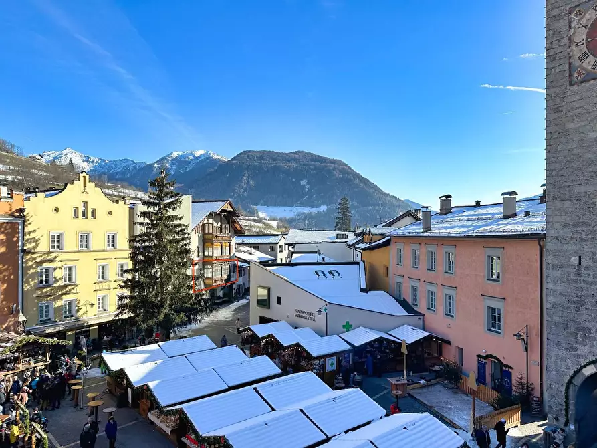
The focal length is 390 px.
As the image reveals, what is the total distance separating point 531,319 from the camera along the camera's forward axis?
62.5 feet

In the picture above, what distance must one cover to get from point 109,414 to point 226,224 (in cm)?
3124

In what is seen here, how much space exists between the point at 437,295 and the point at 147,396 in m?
18.5

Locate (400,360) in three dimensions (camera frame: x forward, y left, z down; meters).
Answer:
(25.16, -6.63, 8.92)

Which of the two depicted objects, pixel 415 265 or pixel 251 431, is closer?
pixel 251 431

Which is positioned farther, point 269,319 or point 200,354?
point 269,319

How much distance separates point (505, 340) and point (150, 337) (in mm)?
24342

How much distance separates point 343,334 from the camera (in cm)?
2553

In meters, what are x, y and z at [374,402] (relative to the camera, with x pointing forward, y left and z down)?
(14.14, -2.80, 6.56)

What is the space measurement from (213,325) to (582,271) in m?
31.0

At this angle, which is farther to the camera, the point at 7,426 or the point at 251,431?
the point at 7,426

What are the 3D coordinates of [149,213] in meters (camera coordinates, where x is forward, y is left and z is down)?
(29.55, 11.43, -0.79)

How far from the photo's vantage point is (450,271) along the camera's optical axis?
24.7 metres

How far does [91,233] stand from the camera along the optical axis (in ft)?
103

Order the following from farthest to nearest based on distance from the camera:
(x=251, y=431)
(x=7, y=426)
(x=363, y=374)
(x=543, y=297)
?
1. (x=363, y=374)
2. (x=543, y=297)
3. (x=7, y=426)
4. (x=251, y=431)

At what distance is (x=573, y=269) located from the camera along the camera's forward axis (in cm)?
1535

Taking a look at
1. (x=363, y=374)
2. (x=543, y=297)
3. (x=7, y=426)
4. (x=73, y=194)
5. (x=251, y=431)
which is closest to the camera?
(x=251, y=431)

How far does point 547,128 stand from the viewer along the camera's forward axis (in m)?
16.2

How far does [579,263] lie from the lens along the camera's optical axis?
598 inches

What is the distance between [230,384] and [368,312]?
42.8 feet

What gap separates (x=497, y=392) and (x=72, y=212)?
31.1 m

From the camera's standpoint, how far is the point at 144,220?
3512cm

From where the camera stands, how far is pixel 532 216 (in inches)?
858
